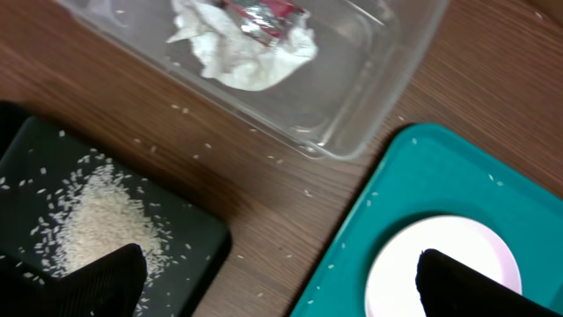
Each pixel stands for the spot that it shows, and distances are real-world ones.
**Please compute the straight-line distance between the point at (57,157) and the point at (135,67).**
Roughly 12.7 centimetres.

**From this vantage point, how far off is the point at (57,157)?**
Roughly 30.4 centimetres.

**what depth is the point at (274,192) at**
Roughly 32.9 centimetres.

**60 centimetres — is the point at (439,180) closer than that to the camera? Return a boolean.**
True

